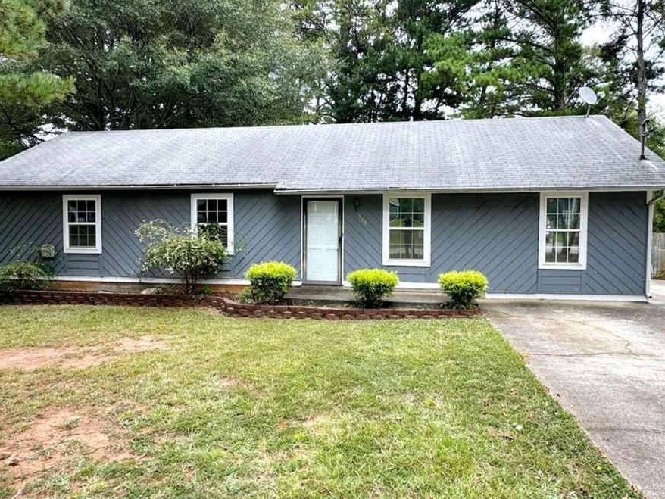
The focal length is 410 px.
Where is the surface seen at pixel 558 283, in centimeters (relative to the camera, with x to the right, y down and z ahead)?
(433, 65, 787)

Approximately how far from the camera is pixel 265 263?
7786mm

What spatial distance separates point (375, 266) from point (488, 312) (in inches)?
97.2

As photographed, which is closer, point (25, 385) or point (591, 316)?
point (25, 385)

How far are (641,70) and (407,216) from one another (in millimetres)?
12585

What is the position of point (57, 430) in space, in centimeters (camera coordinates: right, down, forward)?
(-199, 131, 308)

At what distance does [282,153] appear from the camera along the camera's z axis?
9.86 m

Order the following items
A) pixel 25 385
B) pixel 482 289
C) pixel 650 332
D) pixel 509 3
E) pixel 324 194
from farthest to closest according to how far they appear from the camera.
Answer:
pixel 509 3
pixel 324 194
pixel 482 289
pixel 650 332
pixel 25 385

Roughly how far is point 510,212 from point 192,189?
6.54m

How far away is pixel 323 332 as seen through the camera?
581 centimetres

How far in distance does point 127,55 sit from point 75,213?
8038mm

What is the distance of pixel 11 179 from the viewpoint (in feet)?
30.5

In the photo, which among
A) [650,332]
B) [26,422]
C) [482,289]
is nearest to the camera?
[26,422]

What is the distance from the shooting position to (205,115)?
55.5 ft

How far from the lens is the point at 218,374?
4136 mm

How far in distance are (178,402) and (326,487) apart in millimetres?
1705

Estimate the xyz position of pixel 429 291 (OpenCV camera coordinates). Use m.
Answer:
(1.93, 0.82, 8.19)

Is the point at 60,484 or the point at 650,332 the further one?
the point at 650,332

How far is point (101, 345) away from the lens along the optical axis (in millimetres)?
5333

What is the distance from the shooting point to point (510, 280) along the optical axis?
8016 mm

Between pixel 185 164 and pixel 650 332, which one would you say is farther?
pixel 185 164

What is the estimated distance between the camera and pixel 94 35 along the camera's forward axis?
15554mm

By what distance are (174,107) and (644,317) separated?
17118 mm
